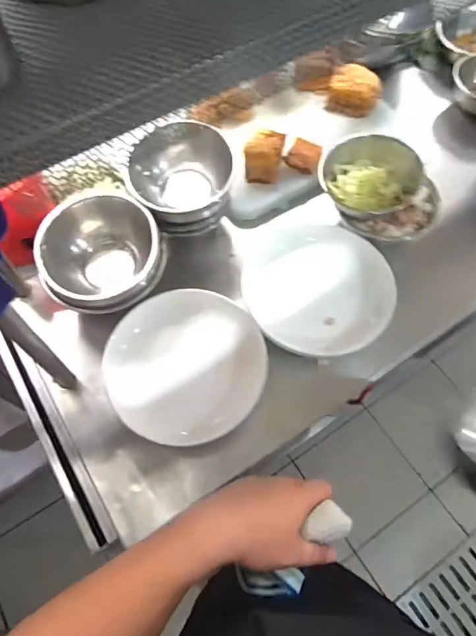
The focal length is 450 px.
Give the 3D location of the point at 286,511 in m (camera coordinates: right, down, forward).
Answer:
(0.047, 0.185, 0.434)

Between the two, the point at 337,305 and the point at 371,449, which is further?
the point at 371,449

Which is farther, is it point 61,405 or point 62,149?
point 61,405

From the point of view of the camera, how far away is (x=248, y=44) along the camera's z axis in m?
0.36

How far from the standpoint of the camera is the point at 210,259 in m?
0.80

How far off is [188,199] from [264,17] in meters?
0.37

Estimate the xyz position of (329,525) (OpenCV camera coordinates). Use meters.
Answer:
(0.089, 0.201, 0.440)

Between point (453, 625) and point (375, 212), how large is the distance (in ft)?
3.71

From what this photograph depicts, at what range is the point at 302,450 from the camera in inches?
54.77

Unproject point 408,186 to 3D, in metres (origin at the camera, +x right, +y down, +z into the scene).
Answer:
(0.264, -0.203, 0.696)

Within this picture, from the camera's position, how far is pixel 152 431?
0.61 meters

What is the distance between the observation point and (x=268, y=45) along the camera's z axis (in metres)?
0.37

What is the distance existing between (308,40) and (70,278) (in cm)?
46.4

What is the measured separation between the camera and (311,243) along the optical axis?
0.76 metres

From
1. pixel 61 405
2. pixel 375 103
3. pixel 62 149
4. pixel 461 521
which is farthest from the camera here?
pixel 461 521

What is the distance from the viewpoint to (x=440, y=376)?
149.2 cm

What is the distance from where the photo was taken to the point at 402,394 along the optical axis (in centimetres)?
141.7

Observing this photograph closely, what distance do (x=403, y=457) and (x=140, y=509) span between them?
1.01 m

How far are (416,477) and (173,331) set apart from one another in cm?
102.9

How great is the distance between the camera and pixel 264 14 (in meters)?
0.40

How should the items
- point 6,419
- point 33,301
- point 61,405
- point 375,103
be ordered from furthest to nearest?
point 6,419
point 375,103
point 33,301
point 61,405

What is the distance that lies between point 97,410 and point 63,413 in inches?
2.39

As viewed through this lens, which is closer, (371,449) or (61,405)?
(61,405)
